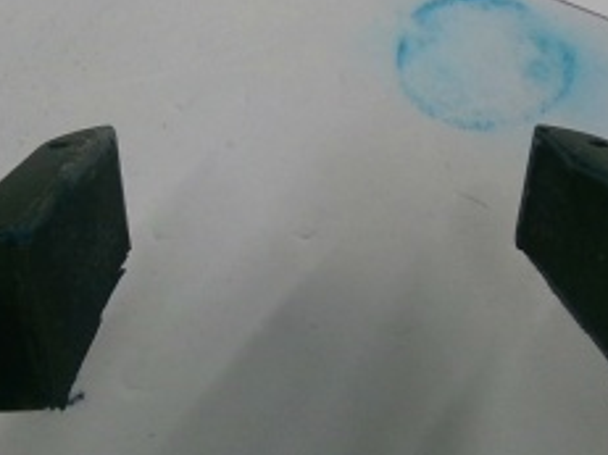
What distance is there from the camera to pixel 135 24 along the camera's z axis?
0.175 m

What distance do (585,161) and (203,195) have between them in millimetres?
89

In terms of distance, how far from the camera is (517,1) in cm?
15.8

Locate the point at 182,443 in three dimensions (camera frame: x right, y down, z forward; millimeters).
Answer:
(-25, 44, 118)

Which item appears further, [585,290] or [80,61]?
[80,61]

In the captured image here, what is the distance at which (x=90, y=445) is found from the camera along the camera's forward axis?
4.72 inches

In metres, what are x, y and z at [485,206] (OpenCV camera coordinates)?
(0.042, -0.005, 0.132)

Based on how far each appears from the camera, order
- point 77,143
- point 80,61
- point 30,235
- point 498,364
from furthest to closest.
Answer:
point 80,61 > point 498,364 > point 77,143 > point 30,235

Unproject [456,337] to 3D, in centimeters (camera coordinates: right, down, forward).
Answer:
(3.2, 2.3, 12.0)

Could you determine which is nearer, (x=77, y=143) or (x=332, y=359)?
(x=77, y=143)

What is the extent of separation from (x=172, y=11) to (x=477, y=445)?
14.7 cm

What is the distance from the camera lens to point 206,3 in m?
0.175

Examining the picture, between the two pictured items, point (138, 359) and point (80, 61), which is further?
point (80, 61)

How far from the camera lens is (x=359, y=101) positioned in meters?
0.150

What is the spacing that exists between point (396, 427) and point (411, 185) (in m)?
0.055

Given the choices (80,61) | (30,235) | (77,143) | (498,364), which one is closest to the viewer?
(30,235)

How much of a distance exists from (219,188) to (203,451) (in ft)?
0.202

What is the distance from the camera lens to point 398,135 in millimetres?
144

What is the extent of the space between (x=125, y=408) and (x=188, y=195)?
0.052m

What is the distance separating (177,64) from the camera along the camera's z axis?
0.543 feet

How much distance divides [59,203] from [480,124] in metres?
0.103

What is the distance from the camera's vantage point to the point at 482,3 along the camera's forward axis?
6.28 inches

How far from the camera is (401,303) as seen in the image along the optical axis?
0.409ft
